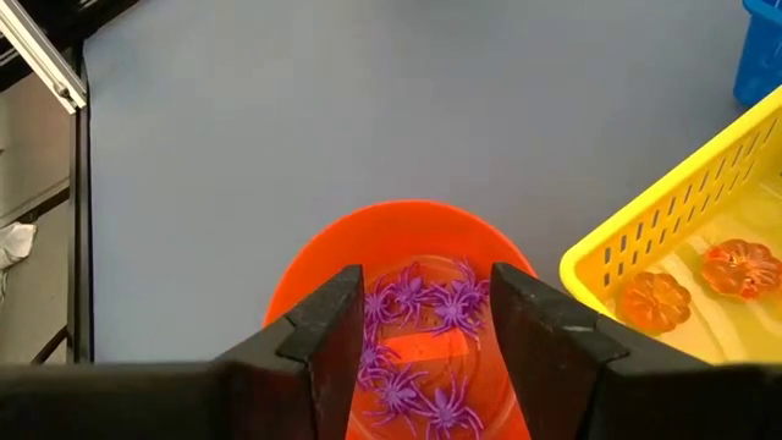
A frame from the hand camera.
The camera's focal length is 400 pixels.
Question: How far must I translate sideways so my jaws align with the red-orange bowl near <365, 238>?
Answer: 2.1 cm left

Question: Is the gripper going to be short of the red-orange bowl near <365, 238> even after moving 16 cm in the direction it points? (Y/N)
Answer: N

